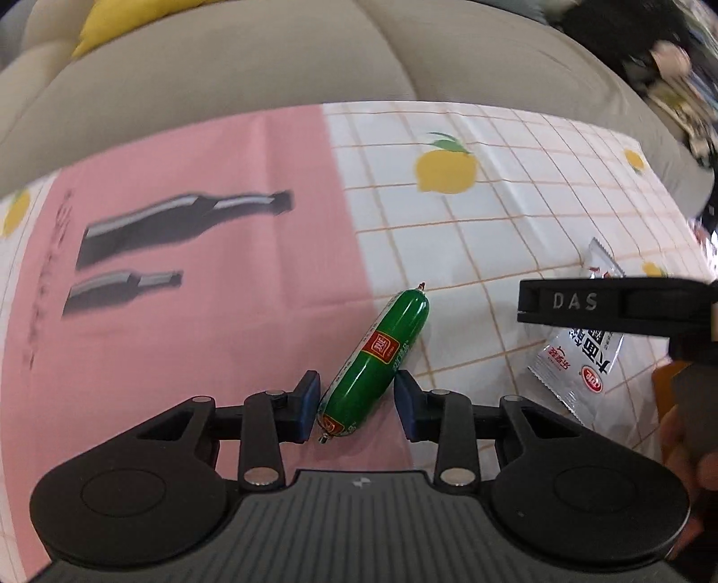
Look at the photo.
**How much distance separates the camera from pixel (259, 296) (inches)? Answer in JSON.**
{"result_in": 7.2}

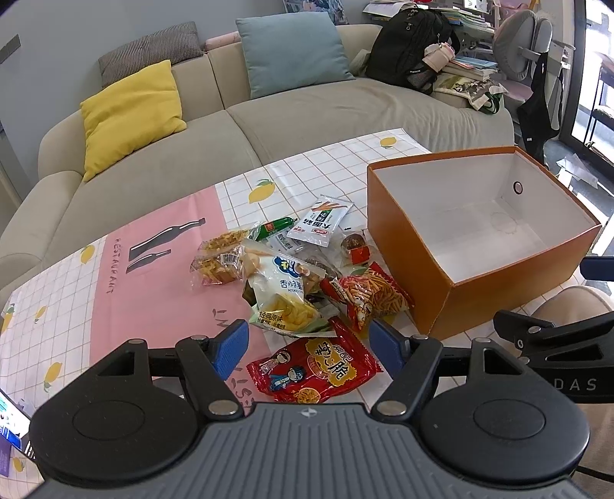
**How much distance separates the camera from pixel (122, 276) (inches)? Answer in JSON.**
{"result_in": 17.6}

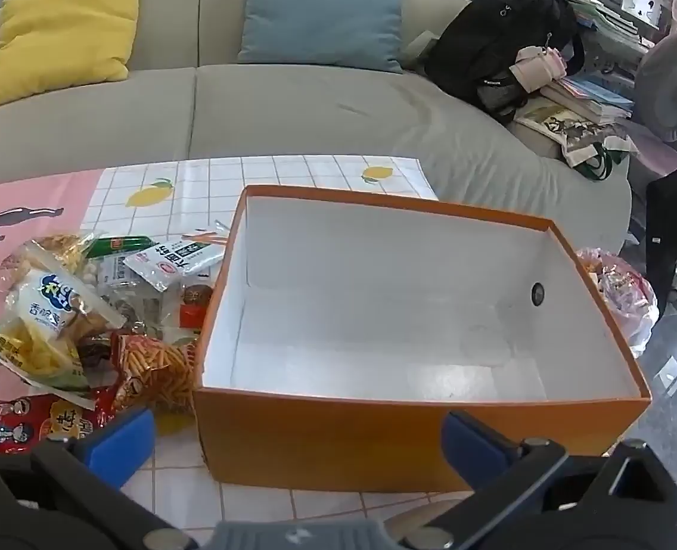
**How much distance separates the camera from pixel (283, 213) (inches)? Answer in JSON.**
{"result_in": 15.1}

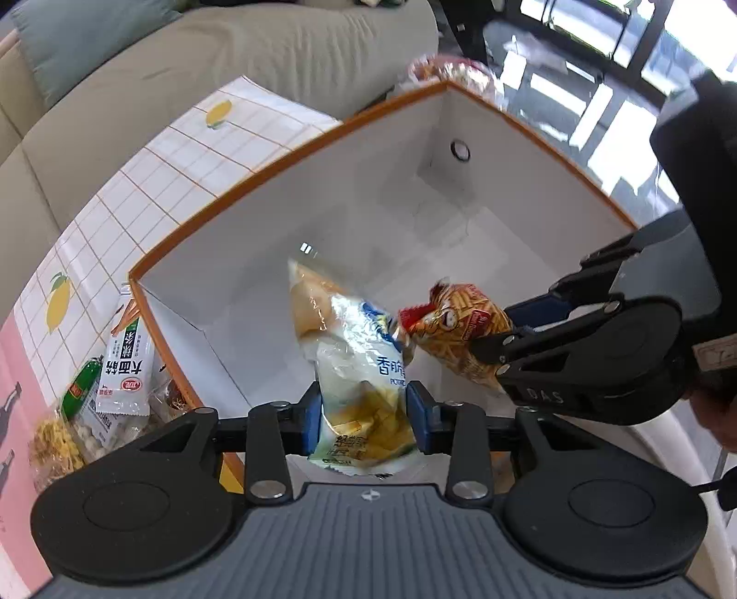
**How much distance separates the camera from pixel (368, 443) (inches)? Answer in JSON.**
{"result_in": 5.4}

